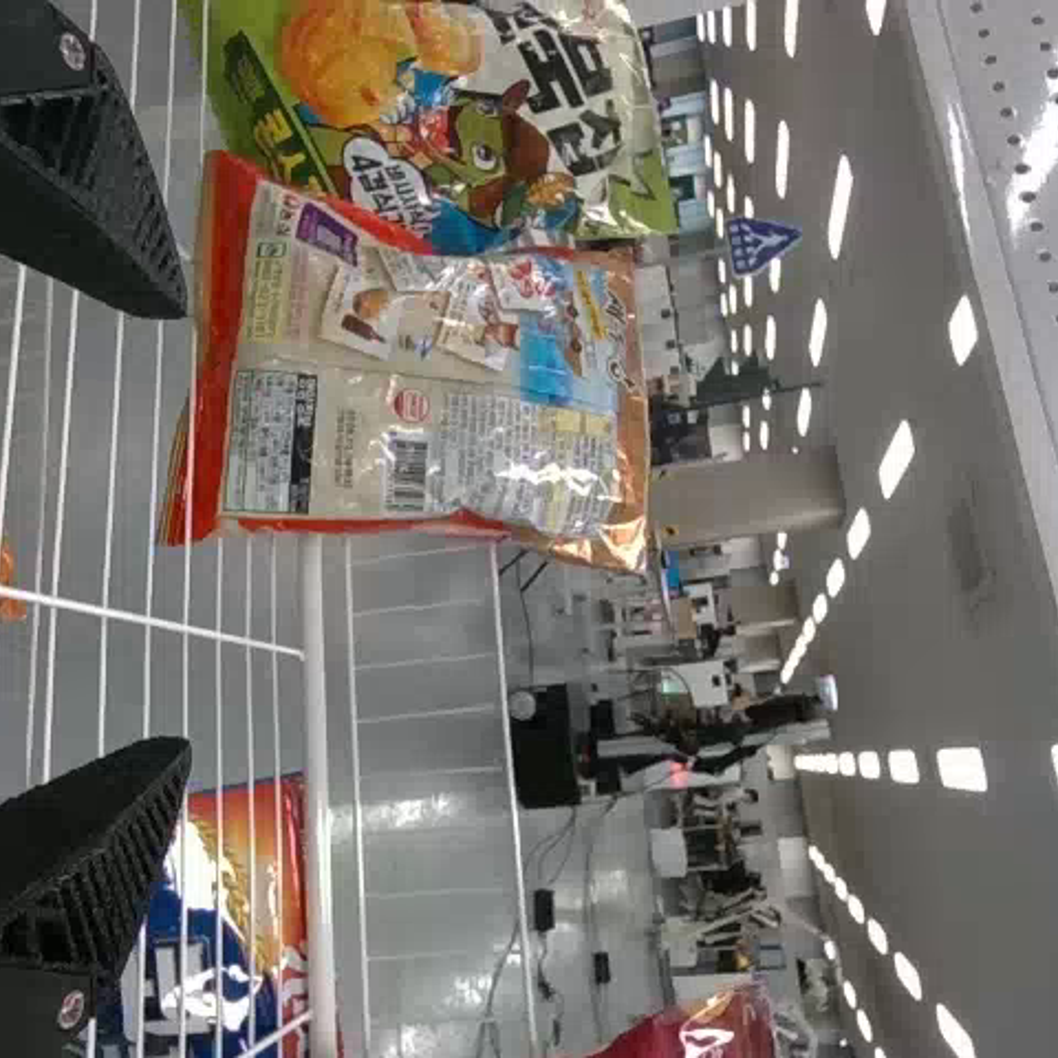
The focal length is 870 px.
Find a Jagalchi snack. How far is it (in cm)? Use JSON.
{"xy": [479, 122], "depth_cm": 43.2}
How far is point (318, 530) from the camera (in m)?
0.372
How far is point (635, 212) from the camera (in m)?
0.468
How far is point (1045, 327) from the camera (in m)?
0.396
